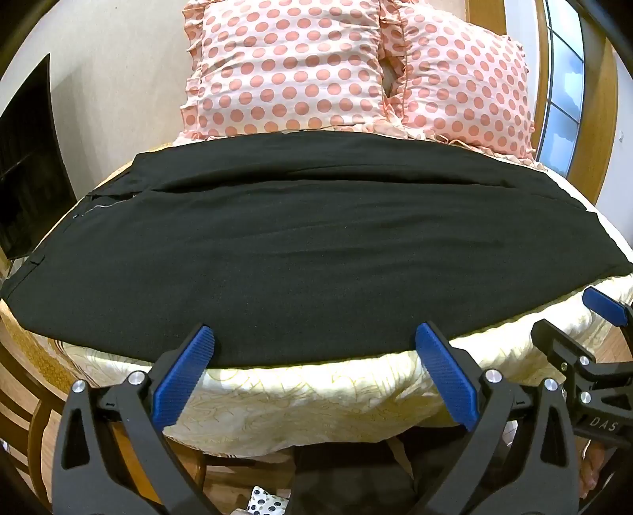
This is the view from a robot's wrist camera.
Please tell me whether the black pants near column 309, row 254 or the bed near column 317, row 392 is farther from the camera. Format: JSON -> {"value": "black pants"}
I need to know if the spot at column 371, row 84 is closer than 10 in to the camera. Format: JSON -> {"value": false}
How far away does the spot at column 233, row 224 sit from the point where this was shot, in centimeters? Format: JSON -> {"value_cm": 18.1}
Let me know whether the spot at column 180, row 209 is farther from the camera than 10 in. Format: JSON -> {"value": false}
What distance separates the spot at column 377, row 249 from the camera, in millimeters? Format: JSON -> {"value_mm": 156}
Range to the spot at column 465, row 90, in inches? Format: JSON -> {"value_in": 13.9}
